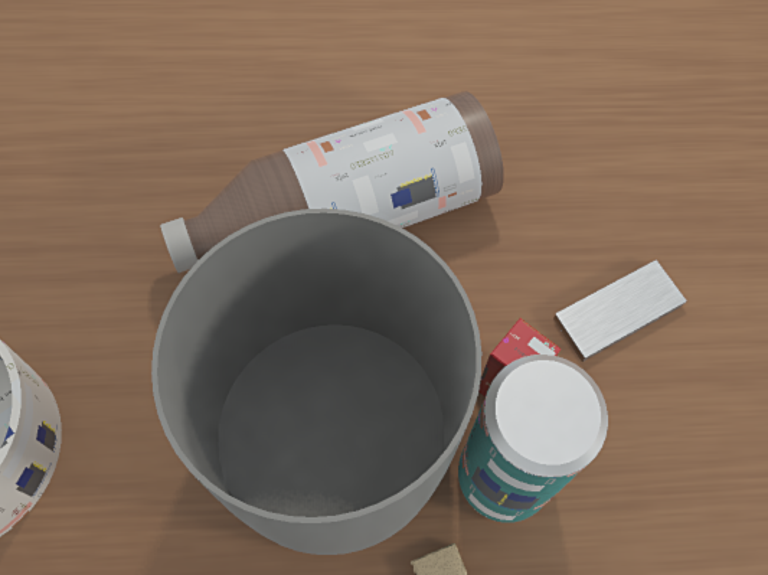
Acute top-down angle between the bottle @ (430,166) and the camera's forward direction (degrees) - 66°
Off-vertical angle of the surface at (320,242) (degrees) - 0°
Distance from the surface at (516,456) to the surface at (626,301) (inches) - 7.8 inches
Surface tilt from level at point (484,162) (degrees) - 49°
